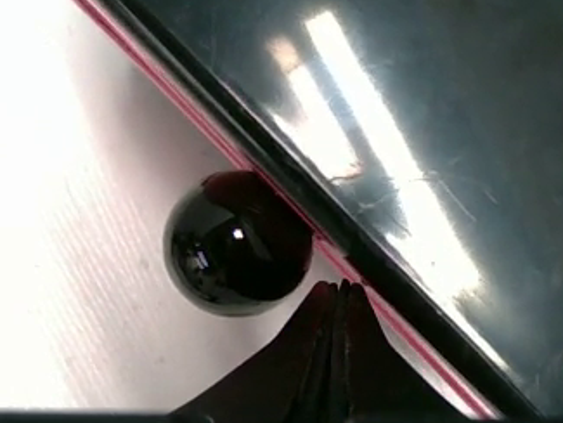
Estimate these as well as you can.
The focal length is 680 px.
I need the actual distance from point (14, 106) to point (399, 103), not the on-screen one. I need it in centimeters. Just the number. 23.2
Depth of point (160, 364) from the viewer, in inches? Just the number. 11.5
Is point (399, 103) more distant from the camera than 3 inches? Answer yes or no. Yes.
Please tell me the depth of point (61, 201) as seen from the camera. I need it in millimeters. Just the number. 297
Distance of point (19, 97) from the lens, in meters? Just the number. 0.300
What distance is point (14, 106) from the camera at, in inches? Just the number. 11.8
